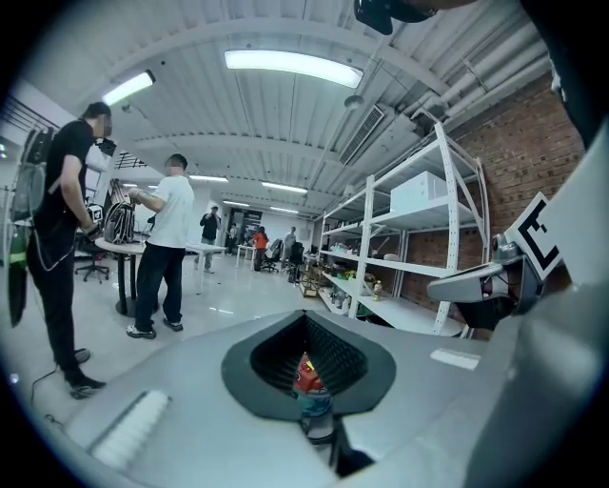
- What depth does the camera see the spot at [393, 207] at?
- Around 1.189 metres
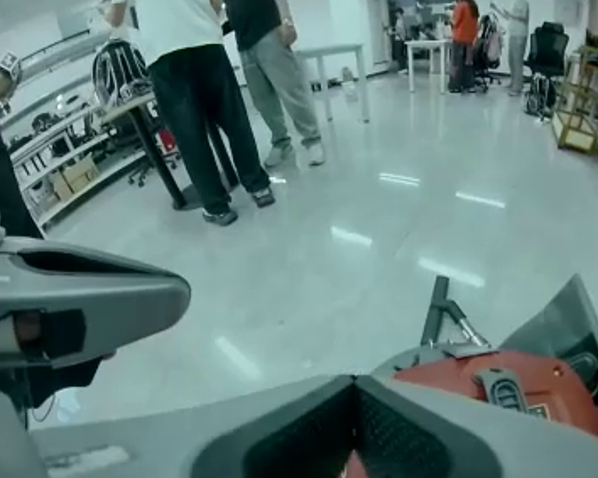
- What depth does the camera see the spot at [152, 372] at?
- Around 0.818 metres
